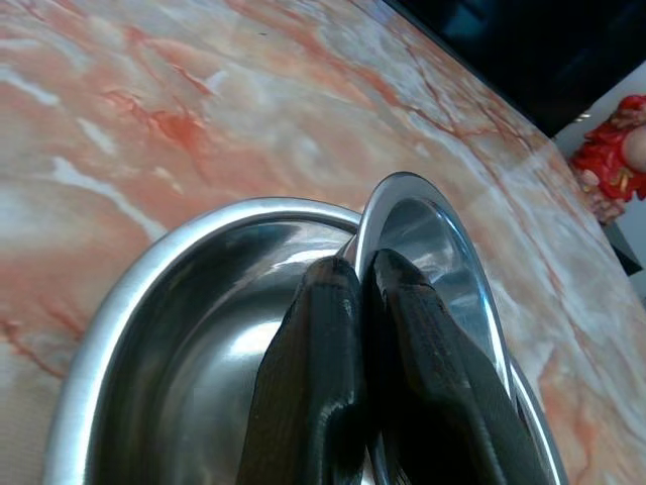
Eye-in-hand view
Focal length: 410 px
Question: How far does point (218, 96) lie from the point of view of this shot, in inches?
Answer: approximately 9.8 inches

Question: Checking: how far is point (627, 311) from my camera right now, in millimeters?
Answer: approximately 461 millimeters

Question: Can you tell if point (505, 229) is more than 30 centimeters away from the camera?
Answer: yes

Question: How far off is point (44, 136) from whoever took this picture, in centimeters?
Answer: approximately 16.9 centimeters

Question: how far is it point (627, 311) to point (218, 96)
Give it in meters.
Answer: approximately 0.487 meters

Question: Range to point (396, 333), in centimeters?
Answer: approximately 6.7 centimeters

